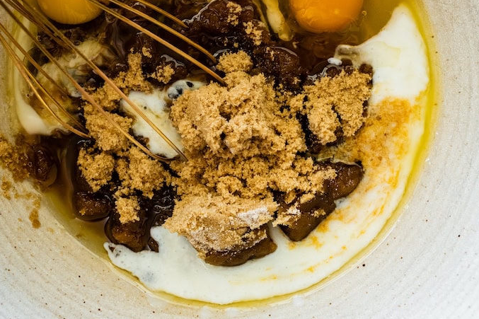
> Tell me the distance from the viewpoint to the brown sugar seen at (225, 149). Report lengths in mm. Digits only.
387
> the brown sugar seen at (225, 149) how wide
Report lengths in mm. Digits only.
123
